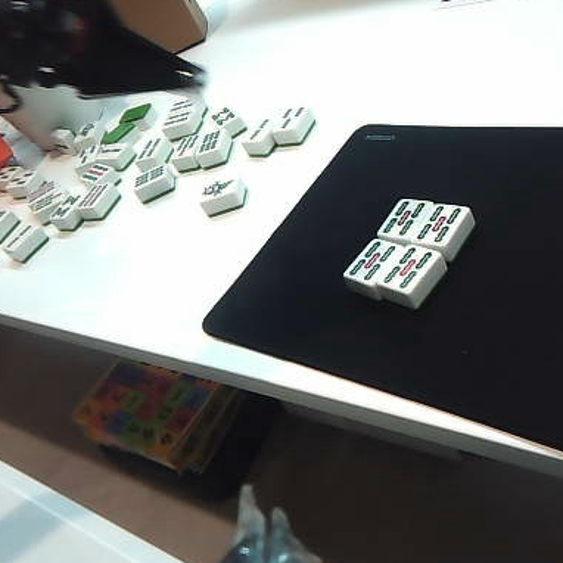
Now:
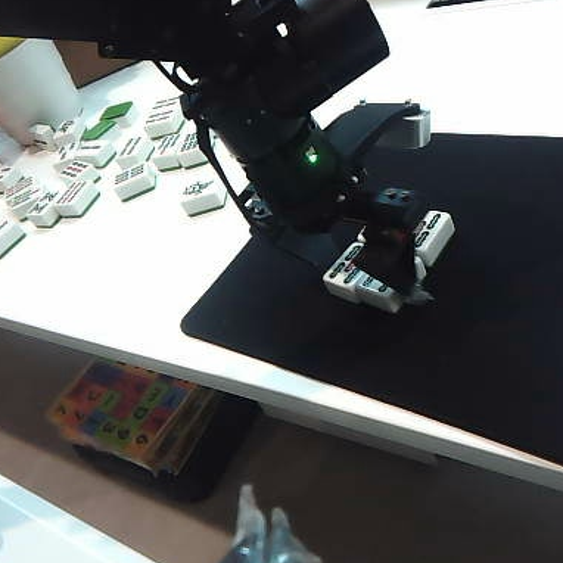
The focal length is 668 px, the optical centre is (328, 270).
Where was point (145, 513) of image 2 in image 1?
[171, 512]
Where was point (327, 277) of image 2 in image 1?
[348, 274]
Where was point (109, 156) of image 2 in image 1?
[129, 159]
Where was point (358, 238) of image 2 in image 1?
[378, 234]
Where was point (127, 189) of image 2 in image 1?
[147, 191]
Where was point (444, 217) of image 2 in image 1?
[464, 211]
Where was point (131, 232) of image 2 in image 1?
[152, 233]
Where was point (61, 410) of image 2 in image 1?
[86, 411]
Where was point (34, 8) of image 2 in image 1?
moved
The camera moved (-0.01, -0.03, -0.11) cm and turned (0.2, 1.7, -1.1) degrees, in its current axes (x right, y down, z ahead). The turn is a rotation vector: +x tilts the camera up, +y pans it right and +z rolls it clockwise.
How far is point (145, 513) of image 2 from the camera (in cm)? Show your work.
In image 1: (171, 512)
Lens distortion: small
Corrected for the turn = (171, 512) rotated by (-0.2, -1.7, 1.1) degrees = (145, 513)
Shift in x = 145 - 145 = 0 px, too small to triangulate
Depth by eye ≈ 143.9 cm
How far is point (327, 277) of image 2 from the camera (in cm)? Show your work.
In image 1: (348, 274)
Lens distortion: small
Corrected for the turn = (348, 274) rotated by (-0.2, -1.7, 1.1) degrees = (328, 277)
Shift in x = 328 - 327 = 1 px, too small to triangulate
Depth by eye ≈ 52.2 cm
